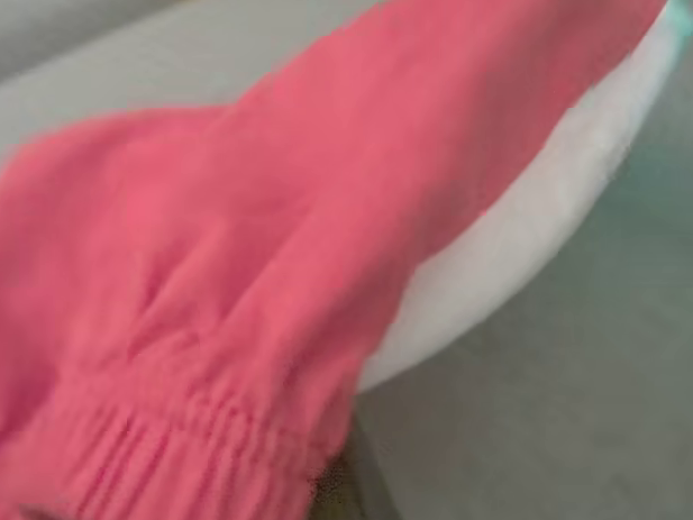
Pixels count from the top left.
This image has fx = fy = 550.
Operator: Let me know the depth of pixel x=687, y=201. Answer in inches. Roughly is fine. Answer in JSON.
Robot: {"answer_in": 11}
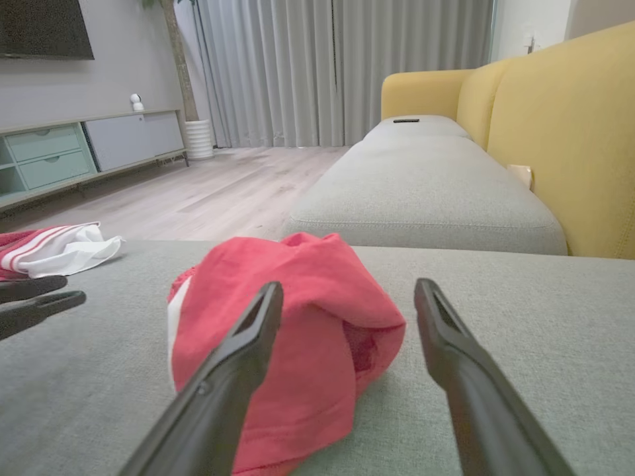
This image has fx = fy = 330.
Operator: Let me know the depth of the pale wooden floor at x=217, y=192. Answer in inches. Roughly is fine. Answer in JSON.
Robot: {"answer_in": 90}
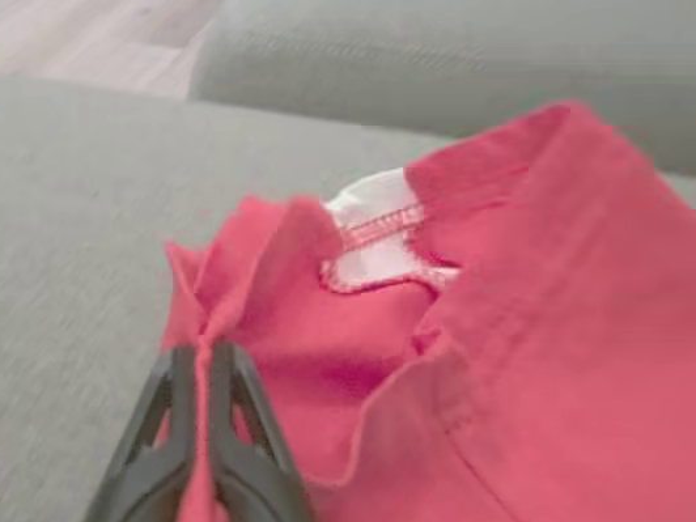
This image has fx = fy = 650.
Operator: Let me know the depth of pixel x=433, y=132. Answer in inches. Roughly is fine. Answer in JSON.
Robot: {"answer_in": 21}
